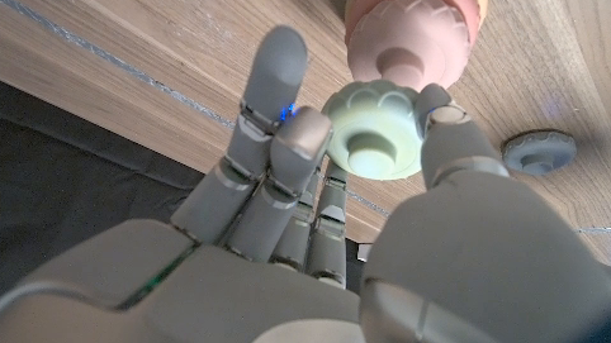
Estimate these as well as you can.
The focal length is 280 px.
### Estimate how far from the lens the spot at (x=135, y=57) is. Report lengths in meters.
0.340 meters

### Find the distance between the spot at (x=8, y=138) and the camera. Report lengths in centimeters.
47.1 centimeters

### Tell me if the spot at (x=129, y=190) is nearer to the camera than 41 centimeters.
no

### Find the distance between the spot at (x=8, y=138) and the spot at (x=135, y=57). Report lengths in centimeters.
32.1 centimeters

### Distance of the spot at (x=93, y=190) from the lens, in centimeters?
51.7 centimeters

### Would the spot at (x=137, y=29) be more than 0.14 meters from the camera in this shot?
yes

